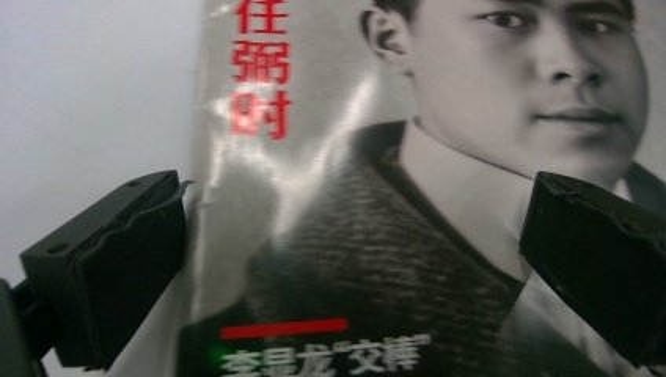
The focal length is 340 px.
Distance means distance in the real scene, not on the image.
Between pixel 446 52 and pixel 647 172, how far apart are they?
76 mm

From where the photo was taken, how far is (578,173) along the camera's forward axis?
0.108m

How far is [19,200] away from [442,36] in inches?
5.64

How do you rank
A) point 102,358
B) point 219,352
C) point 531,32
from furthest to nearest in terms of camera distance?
point 531,32 > point 219,352 > point 102,358

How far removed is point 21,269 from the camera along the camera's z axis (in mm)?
90

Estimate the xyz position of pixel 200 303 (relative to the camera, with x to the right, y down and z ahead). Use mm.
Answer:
(-34, 29, 87)

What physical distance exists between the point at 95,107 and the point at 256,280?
7.6cm

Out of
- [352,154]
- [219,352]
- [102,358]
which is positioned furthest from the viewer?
[352,154]

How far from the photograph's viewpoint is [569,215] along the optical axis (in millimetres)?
72

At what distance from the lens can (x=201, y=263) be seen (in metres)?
0.082

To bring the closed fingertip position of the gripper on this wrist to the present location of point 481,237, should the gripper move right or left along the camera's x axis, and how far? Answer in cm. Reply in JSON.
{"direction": "right", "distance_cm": 3.3}

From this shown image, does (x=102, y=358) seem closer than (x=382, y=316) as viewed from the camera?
Yes

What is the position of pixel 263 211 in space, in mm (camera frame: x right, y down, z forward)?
(-20, 6, 97)

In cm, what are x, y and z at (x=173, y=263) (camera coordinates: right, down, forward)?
(-3.7, 1.7, 7.9)

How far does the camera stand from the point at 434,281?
93mm

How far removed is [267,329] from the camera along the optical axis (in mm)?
86

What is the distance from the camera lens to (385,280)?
0.092m

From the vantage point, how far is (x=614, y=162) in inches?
4.32

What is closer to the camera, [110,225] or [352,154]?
[110,225]

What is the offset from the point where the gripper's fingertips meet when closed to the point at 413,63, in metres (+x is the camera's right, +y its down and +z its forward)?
(0.018, -0.051, 0.004)

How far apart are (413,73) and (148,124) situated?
8.8 cm

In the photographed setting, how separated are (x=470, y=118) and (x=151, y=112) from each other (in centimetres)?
10.2

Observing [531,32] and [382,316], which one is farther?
[531,32]

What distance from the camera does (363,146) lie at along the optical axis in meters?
0.106

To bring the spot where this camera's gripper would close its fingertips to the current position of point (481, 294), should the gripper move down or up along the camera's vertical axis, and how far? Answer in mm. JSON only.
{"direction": "down", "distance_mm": 21}

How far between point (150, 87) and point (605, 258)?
129 mm

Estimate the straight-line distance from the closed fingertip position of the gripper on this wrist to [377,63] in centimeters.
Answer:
5.1
